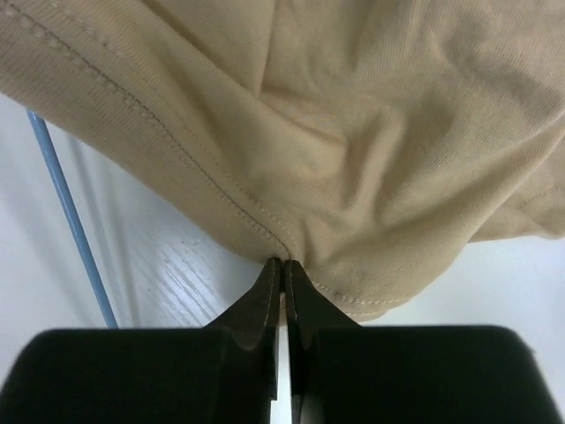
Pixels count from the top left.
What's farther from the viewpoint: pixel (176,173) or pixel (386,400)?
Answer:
pixel (176,173)
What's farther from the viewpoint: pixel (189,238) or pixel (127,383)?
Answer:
pixel (189,238)
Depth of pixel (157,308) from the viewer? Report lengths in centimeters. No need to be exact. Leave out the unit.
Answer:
15
